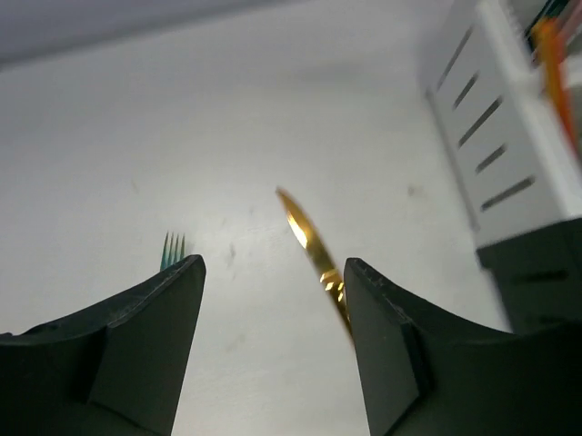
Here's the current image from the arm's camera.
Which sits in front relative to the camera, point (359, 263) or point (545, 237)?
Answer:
point (359, 263)
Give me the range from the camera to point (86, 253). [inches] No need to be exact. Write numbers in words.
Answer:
fifteen inches
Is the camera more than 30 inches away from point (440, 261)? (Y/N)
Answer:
N
